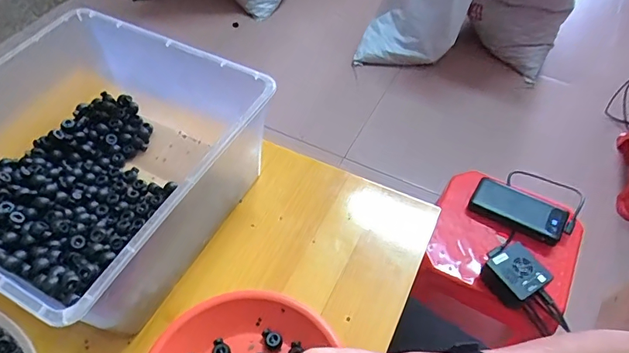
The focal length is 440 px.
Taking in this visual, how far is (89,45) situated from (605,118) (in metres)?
1.353

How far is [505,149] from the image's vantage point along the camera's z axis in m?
1.451

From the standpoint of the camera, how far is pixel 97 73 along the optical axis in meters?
0.585

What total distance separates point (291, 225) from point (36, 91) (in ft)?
1.132

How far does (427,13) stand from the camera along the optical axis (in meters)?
1.340

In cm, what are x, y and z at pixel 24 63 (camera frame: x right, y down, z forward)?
(-33.2, -12.9, 50.7)

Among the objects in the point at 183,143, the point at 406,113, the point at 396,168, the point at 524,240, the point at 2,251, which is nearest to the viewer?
the point at 2,251

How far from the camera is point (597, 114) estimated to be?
1.298 meters

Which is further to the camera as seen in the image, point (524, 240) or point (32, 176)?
point (524, 240)

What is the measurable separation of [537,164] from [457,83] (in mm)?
422

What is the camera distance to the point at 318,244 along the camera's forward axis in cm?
52.0

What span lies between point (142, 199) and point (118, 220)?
37 mm

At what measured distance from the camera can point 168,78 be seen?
0.550 metres

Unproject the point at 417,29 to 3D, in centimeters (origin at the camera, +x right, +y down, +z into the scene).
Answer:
(30.5, -43.6, 130.8)

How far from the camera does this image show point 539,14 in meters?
1.206

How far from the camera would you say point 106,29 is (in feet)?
1.766

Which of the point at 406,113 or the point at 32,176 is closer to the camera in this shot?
the point at 32,176

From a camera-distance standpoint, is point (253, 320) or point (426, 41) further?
point (426, 41)

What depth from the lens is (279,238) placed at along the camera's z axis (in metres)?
0.519

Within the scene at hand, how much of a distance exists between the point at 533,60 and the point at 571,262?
0.836 meters

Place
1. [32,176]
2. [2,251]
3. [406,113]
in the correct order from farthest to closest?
1. [406,113]
2. [32,176]
3. [2,251]

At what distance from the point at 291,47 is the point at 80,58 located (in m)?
1.012

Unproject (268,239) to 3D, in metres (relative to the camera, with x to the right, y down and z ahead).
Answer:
(-0.054, 0.074, 0.516)
